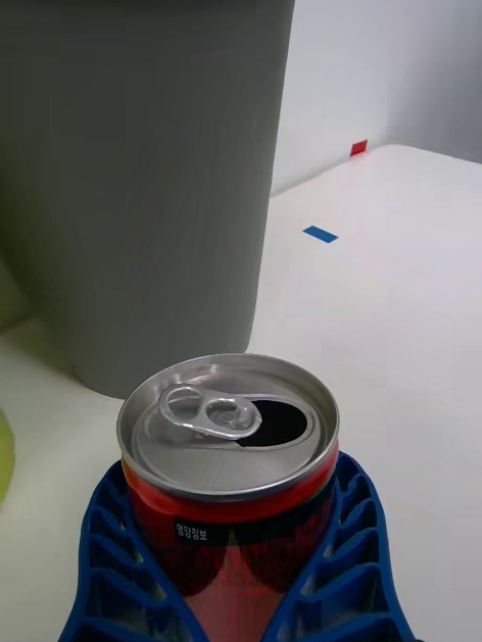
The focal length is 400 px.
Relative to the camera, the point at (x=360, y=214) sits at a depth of 49 centimeters.
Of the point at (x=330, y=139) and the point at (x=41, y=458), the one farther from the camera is the point at (x=330, y=139).
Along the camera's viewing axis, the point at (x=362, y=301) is 36 centimeters out.
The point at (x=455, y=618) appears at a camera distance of 19 centimeters.
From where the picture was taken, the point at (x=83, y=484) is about 24 centimeters away.
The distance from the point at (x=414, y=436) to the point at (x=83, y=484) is 21 centimeters.
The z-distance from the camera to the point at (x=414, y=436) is 26 centimeters.
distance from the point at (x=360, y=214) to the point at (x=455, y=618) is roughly 41 centimeters
